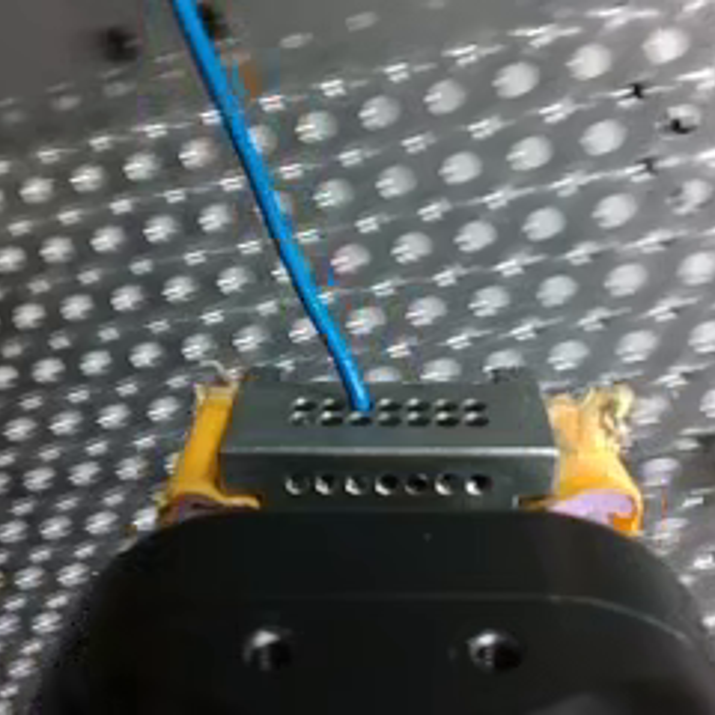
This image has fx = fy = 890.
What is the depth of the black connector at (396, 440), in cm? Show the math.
True span ≈ 4.3 cm
Opposite edges: (222, 438), (552, 442)
Apparent span = sqrt((552 - 222)^2 + (442 - 438)^2) = 330 px
Distance = focal length * true span / apparent span = 890 * 4.3 / 330 = 11.6 cm
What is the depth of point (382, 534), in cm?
8.4
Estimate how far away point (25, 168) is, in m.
0.295
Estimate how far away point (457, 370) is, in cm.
27.9
